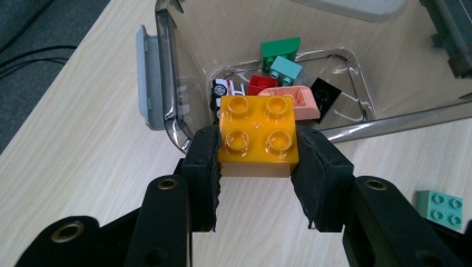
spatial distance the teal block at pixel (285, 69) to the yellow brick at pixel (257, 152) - 203 millimeters
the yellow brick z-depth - 96 millimeters
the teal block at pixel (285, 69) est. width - 31 millimeters
